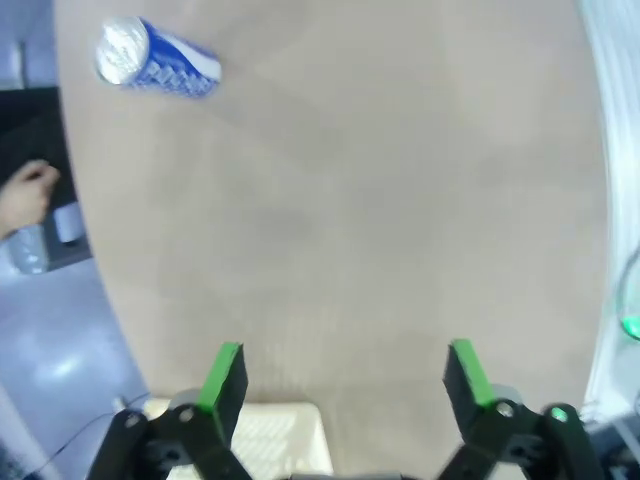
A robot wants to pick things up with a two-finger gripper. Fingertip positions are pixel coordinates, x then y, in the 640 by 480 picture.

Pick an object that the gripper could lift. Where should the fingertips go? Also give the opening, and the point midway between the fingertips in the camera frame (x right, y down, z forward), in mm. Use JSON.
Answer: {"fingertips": [[127, 100], [160, 13]], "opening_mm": 73, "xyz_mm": [-133, -145, 227]}

